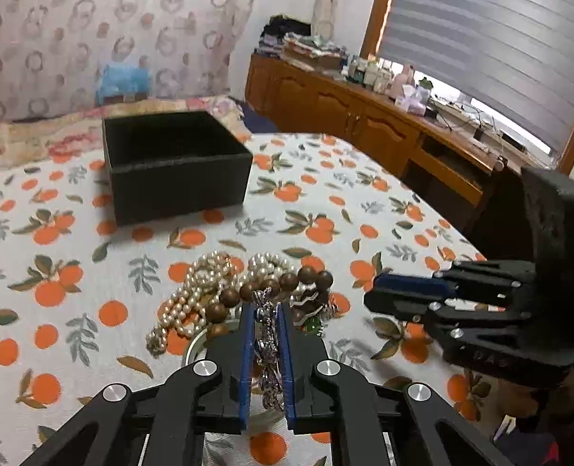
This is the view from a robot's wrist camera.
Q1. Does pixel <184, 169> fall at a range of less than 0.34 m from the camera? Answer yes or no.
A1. Yes.

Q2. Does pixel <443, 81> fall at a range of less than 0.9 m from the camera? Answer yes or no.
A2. No.

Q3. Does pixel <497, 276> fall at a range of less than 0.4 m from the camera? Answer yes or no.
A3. Yes.

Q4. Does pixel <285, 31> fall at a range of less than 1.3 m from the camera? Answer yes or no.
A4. No.

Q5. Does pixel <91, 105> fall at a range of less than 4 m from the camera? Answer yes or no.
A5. Yes.

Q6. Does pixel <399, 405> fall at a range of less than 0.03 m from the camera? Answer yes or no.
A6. No.

